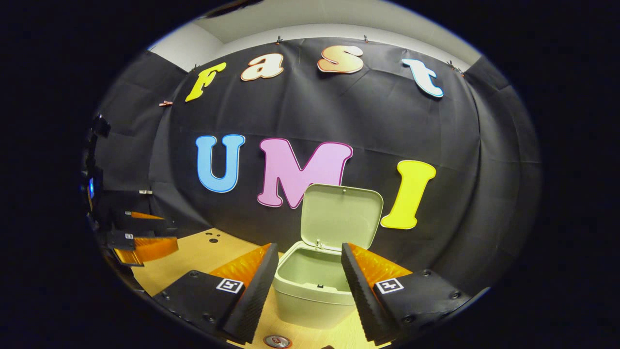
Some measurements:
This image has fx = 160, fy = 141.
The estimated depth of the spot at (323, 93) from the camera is 49.4 centimetres.
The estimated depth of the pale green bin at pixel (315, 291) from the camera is 22.5 centimetres.
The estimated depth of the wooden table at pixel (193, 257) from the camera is 48.4 centimetres.
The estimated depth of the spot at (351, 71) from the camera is 45.3 centimetres.
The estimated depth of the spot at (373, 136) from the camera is 47.1 centimetres.
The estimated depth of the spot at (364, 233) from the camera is 33.7 centimetres.
